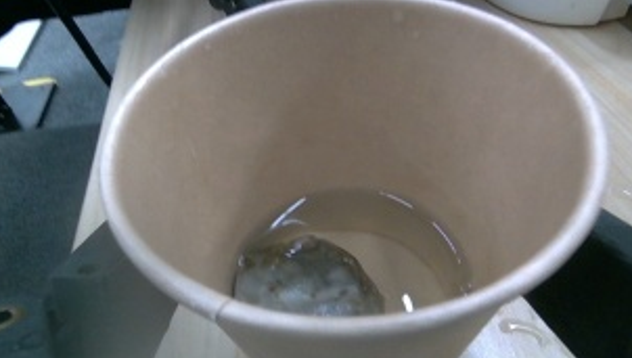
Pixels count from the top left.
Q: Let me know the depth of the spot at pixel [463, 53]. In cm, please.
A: Roughly 9.2 cm.
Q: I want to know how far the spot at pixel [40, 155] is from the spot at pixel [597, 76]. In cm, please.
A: Roughly 31.3 cm.
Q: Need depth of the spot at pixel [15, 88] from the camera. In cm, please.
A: Roughly 141.9 cm.
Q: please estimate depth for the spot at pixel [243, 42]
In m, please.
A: Roughly 0.094 m.
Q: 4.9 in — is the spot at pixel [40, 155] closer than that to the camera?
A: No.
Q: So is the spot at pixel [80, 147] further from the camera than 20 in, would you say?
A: No.
